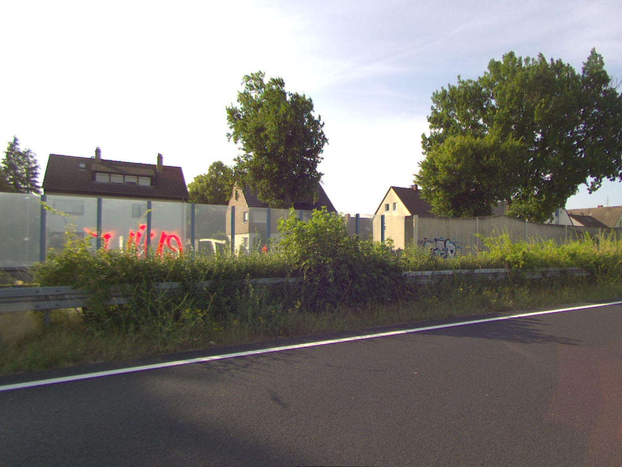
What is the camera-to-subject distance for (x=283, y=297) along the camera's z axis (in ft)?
23.2

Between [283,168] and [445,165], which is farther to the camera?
[445,165]

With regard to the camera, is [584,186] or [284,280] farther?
[584,186]

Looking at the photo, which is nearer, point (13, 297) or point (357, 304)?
point (13, 297)

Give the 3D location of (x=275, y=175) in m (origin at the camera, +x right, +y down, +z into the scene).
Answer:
(-2.32, -3.71, 25.84)

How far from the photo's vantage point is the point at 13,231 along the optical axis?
97.0ft

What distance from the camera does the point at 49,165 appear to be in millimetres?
36039

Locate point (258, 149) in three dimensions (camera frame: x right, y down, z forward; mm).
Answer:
(-3371, -5270, 25313)

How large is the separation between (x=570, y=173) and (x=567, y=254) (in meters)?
27.9

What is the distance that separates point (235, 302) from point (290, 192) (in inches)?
814

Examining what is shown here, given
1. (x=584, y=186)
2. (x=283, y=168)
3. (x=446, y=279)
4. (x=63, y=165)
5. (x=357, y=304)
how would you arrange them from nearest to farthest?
(x=357, y=304) < (x=446, y=279) < (x=283, y=168) < (x=63, y=165) < (x=584, y=186)

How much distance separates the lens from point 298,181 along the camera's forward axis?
88.8ft

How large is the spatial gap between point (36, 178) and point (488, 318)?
120 feet

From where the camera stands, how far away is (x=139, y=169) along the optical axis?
3890 centimetres

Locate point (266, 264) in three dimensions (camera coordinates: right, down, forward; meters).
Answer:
(-0.81, 0.56, 7.15)

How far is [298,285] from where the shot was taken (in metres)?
7.37

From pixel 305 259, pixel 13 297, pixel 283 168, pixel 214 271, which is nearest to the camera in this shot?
pixel 13 297

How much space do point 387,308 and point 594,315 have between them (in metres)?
4.13

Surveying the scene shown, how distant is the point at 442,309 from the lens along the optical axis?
761cm

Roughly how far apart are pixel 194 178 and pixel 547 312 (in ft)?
246

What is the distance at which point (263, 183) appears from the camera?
26776 millimetres

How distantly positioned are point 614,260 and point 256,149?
65.6 feet

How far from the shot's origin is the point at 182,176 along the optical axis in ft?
136
